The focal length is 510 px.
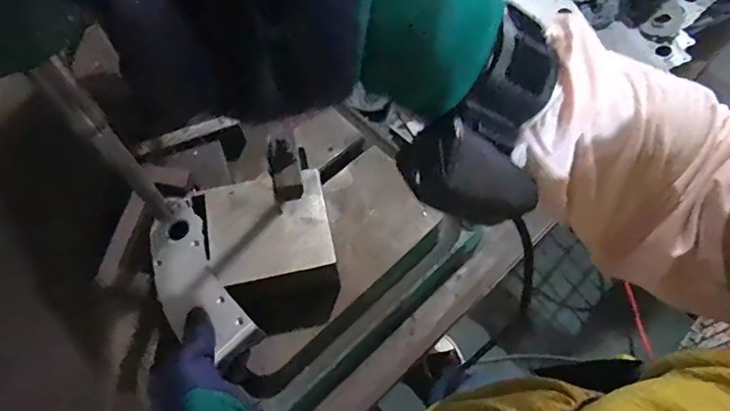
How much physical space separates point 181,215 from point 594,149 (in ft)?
1.388

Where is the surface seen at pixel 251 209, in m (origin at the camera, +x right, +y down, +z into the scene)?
(-0.123, 0.005, 0.555)

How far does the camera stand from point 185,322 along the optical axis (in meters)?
0.489

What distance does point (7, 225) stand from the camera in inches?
27.18

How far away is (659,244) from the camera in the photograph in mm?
288

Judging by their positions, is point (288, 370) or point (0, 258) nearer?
point (288, 370)

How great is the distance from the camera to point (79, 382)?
603 mm

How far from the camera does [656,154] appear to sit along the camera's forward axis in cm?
25.8

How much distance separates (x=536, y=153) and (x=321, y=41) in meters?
0.115

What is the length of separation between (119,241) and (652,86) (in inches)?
19.24

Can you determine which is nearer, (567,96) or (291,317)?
(567,96)

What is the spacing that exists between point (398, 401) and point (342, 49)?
48.07 inches

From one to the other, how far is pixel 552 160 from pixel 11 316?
0.689 m

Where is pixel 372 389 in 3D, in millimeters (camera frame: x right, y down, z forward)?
(9, 216, 604)

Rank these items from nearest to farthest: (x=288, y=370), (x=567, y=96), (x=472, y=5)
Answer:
(x=472, y=5) < (x=567, y=96) < (x=288, y=370)

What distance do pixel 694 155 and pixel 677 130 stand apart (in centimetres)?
1.6

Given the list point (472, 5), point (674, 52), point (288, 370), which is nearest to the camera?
point (472, 5)

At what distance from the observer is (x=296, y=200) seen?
22.04 inches

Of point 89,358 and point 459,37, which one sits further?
point 89,358

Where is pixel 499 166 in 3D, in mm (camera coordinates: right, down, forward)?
(59, -17, 224)

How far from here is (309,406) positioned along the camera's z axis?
56.9 centimetres

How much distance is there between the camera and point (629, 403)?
0.791 feet

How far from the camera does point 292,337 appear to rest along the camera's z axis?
0.566 meters
